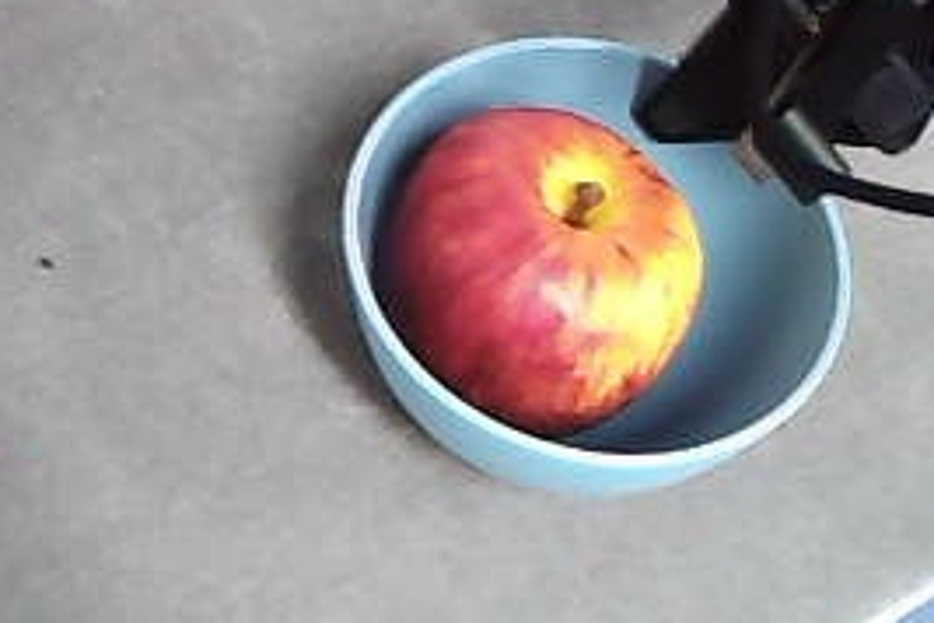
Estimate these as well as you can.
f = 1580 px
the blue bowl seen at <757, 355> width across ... 116 mm
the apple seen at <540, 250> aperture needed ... 74 mm
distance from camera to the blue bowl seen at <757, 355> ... 396 mm
